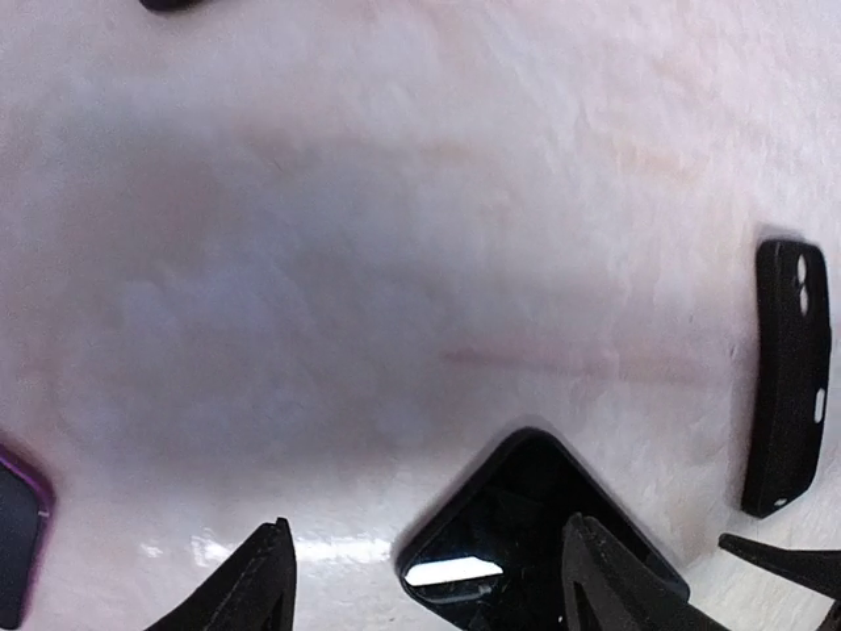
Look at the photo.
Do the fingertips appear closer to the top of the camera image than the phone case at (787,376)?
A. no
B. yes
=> A.
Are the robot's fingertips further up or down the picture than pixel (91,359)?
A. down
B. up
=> A.
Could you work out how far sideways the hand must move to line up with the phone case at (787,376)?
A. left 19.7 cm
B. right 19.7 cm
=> B.
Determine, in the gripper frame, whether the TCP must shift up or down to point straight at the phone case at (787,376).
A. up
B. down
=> B.
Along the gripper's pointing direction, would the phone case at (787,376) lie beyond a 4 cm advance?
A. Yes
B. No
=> A.
